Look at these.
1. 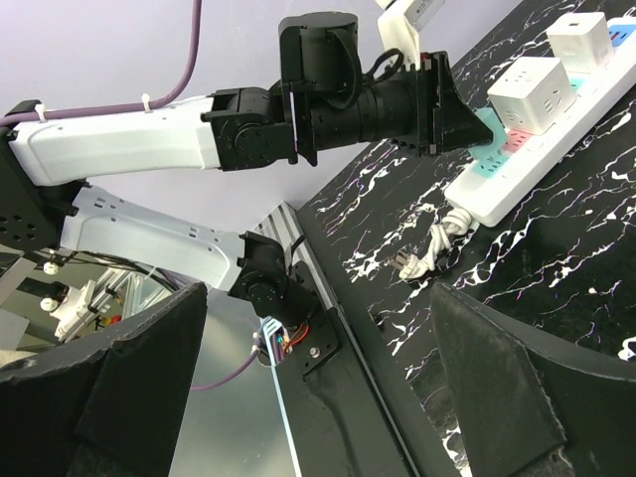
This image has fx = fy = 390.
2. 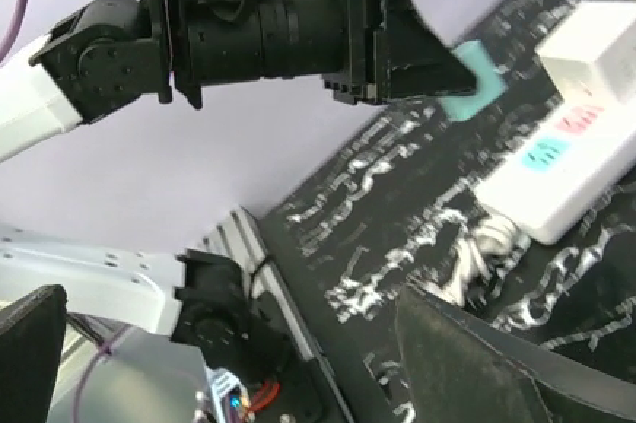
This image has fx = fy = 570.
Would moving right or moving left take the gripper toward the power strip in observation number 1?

Right

